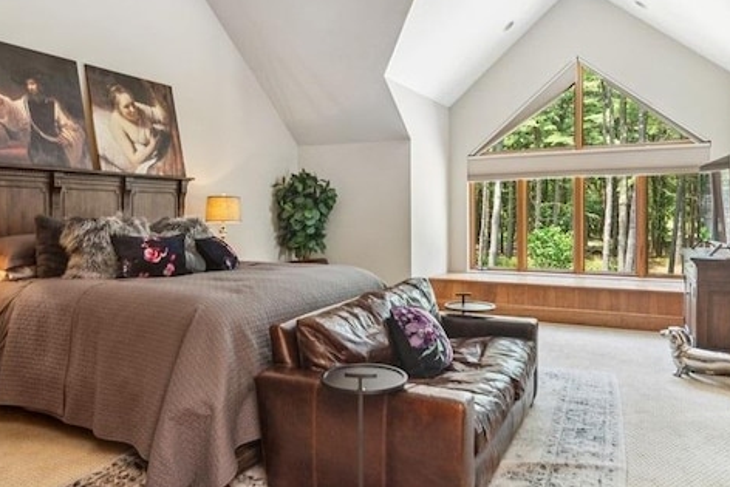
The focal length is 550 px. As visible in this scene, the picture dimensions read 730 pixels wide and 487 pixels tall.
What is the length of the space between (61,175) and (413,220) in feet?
11.8

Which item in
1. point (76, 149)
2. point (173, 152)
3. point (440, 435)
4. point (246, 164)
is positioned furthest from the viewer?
point (246, 164)

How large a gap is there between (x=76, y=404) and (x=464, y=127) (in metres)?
5.55

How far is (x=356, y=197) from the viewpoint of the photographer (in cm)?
650

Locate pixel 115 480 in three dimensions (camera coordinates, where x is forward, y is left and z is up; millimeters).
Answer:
(2420, 1093, -1032)

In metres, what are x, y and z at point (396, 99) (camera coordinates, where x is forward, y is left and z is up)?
(5.67, -0.33, 1.49)

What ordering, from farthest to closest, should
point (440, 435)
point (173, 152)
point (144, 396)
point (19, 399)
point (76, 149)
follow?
point (173, 152) > point (76, 149) > point (19, 399) > point (144, 396) > point (440, 435)

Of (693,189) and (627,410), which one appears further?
(693,189)

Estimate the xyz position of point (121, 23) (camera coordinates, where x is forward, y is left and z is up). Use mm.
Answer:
(4544, 2053, 1851)

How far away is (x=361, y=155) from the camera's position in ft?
21.1

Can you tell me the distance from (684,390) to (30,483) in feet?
12.5

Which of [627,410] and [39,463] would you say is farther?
[627,410]

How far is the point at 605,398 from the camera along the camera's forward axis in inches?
139

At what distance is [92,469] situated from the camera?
254cm

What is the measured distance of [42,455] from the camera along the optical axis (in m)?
2.68

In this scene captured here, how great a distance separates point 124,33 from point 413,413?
416 cm

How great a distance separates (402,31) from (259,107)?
6.48ft

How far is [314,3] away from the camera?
499cm

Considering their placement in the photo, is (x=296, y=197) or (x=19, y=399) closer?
(x=19, y=399)

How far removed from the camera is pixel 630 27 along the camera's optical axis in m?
6.07

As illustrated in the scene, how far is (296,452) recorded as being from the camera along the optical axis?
2.23m

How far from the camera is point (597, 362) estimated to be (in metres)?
4.39

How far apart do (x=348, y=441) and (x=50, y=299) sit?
184 cm
